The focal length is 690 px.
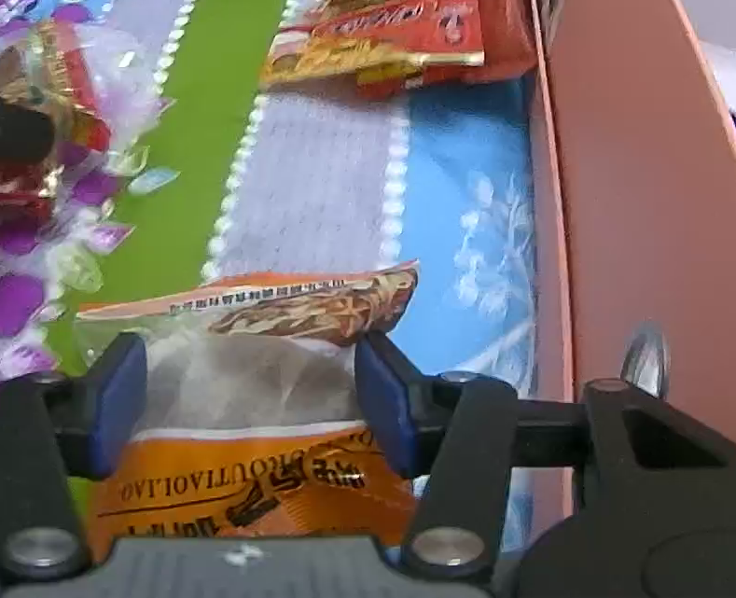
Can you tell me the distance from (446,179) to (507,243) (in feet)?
0.116

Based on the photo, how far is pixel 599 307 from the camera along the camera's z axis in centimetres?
17.8

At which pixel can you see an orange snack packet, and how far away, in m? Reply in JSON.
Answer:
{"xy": [284, 312], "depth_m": 0.140}

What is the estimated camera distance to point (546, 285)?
0.740 feet

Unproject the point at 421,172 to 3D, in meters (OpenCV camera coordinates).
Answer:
(0.021, -0.048, 0.262)

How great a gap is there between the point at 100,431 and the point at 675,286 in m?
0.111

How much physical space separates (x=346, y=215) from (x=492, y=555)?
0.633 ft

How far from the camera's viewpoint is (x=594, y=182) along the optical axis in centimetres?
19.6

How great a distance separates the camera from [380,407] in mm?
117

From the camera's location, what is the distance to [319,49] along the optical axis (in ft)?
0.907

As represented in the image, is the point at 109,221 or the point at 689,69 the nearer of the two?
the point at 689,69

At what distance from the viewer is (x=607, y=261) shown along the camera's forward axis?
176 millimetres

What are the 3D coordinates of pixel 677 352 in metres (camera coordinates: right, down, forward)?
(0.062, 0.012, 0.129)

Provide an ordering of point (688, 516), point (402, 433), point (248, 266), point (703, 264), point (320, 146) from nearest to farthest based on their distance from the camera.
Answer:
1. point (688, 516)
2. point (402, 433)
3. point (703, 264)
4. point (248, 266)
5. point (320, 146)

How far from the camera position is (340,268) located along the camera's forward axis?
235 mm

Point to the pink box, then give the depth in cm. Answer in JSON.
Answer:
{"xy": [655, 90], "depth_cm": 15.4}

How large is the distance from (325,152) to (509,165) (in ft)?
0.244

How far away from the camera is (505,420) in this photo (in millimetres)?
89

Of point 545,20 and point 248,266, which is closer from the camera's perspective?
point 248,266
